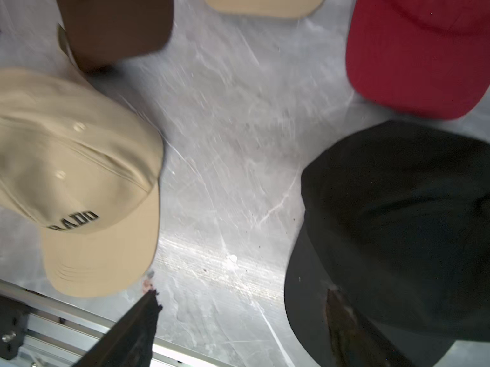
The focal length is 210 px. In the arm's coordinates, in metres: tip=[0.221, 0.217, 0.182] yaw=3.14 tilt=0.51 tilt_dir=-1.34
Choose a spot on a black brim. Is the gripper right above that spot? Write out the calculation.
Black brim: at (307, 291)
Spot straight below the gripper: (261, 229)
Gap right in the picture ≈ 0.053 m
Gap up in the picture ≈ -0.063 m
Picture right, in the arm's axes = (cos(yaw), sin(yaw)) = (cos(3.14), sin(3.14)) = (-1.000, 0.002)
Picture up, in the arm's axes = (-sin(yaw), cos(yaw)) = (-0.002, -1.000)
Move = gap right * picture right + gap up * picture up = 0.053 * (-1.000, 0.002) + (-0.063) * (-0.002, -1.000) = (-0.053, 0.063) m
Target = tip + move = (0.221, 0.217) + (-0.053, 0.063) = (0.168, 0.280) m
Distance to move = sqrt((-0.053)^2 + 0.063^2) = 0.082 m
Lined up (within 0.02 m)? 0.082 >= 0.02, so no
